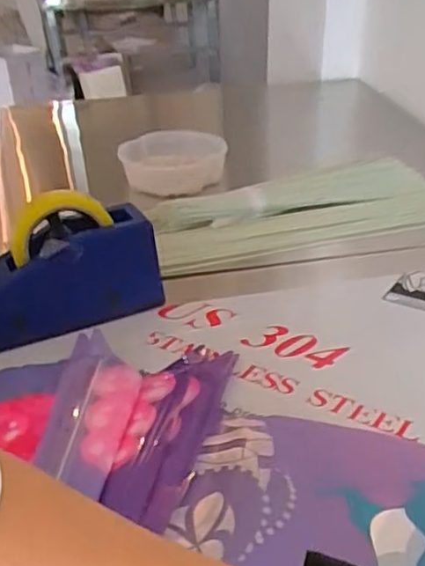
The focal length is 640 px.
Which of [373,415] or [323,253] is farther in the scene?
[323,253]

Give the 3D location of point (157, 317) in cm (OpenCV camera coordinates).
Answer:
(-5.7, 3.6, 67.3)

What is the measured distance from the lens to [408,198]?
0.868 m

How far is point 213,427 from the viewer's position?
51.2 cm

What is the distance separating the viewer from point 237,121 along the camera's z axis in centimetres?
149.8

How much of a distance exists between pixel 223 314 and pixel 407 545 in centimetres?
31.6

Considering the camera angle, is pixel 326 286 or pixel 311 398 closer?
pixel 311 398

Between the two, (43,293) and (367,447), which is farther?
(43,293)

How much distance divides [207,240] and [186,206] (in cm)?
8.5

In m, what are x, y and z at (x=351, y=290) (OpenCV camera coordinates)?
(0.152, 0.009, 0.698)

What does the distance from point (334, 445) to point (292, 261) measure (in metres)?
0.310

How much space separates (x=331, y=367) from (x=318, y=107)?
1008 mm

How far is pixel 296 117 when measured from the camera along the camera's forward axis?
4.874ft

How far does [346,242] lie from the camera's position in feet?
2.585

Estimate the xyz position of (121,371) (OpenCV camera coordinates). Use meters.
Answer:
(-0.081, 0.080, 0.570)

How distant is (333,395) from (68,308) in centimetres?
28.0

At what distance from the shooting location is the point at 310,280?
728mm

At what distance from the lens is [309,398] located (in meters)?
0.543

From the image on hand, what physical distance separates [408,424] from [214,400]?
0.161 meters

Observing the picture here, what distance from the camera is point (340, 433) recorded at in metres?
0.503

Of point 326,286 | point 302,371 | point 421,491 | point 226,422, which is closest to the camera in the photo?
point 421,491

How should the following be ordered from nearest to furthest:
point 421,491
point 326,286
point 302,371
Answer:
point 421,491, point 302,371, point 326,286

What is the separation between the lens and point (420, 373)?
1.820 ft
